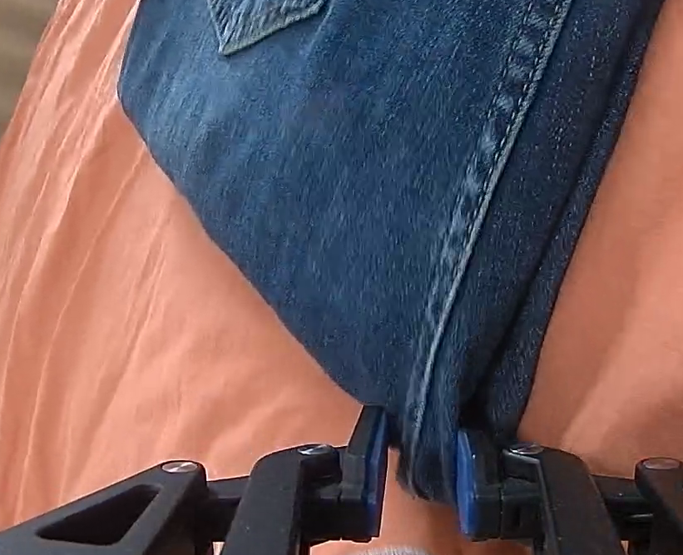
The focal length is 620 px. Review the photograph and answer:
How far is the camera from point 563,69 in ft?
0.411

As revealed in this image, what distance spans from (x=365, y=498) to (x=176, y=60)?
0.714 ft

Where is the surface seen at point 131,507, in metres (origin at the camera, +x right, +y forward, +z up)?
(-0.033, 0.088, -0.035)

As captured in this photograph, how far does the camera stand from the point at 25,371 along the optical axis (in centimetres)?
44.0

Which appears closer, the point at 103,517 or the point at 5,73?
the point at 103,517

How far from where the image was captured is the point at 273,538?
0.251 feet

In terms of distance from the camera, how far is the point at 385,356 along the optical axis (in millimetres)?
144

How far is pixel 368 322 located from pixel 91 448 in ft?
0.835

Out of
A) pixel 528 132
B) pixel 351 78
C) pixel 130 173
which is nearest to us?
pixel 528 132

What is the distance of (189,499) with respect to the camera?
9.0 centimetres

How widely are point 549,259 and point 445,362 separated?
0.032 metres

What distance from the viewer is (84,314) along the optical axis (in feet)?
1.231

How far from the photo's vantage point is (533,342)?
13.1 centimetres

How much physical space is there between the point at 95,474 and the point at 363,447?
0.849ft

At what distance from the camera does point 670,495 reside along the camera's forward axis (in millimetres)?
79

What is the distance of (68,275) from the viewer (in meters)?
0.408

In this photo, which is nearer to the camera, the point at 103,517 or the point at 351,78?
the point at 103,517

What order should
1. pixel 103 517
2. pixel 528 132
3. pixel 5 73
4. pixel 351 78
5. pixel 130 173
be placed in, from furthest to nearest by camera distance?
pixel 5 73, pixel 130 173, pixel 351 78, pixel 528 132, pixel 103 517

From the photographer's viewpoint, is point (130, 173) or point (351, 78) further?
point (130, 173)

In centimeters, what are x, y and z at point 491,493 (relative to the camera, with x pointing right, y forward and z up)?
(2.4, 9.8, -3.6)

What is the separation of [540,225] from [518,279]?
0.042 ft

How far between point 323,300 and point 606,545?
10.4 centimetres

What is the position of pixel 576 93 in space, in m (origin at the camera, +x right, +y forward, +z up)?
(0.050, 0.125, 0.040)
